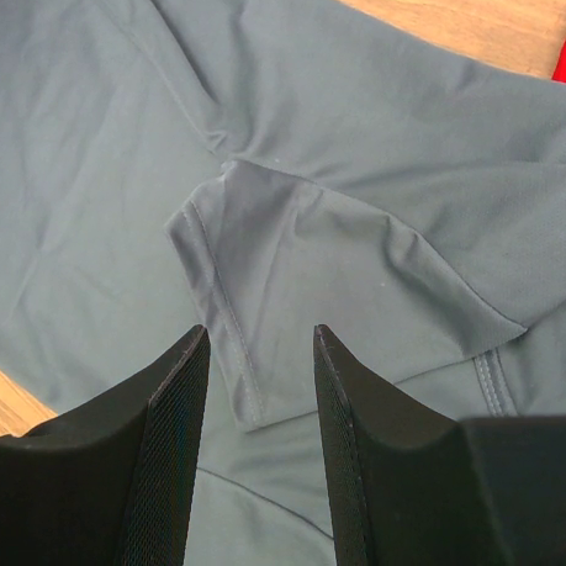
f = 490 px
| folded-in sleeve in frame | Yes |
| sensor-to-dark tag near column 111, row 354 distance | Can't see any dark tag |
